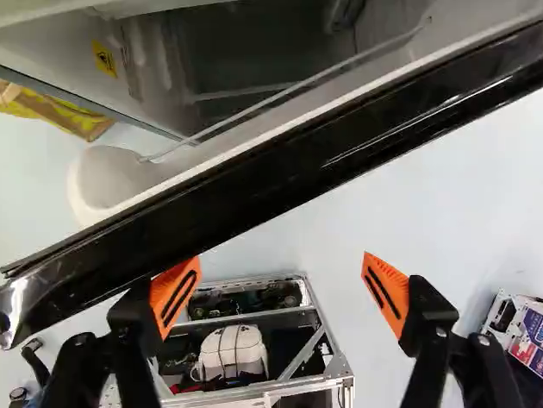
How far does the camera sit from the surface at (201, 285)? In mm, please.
Approx. 899 mm

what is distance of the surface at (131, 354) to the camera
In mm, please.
Approx. 94 mm

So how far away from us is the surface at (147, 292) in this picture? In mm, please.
Approx. 129 mm

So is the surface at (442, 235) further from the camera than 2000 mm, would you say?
Nope

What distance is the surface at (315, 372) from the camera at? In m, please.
Approx. 0.470 m

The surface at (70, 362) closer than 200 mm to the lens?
Yep

